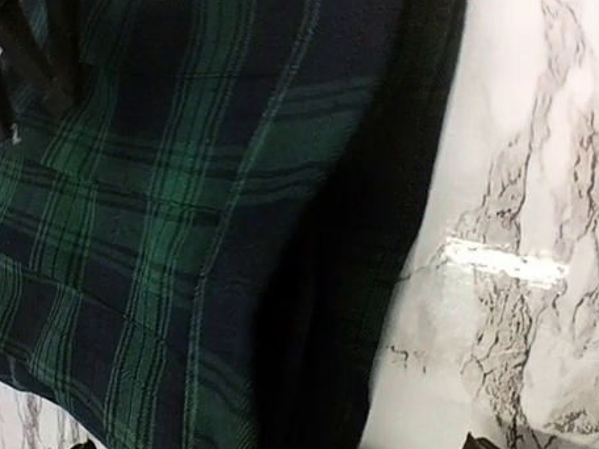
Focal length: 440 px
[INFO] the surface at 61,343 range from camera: 19.5 cm
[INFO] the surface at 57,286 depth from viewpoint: 21.7 cm
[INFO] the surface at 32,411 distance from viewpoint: 30.3 cm
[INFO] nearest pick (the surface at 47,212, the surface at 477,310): the surface at 477,310
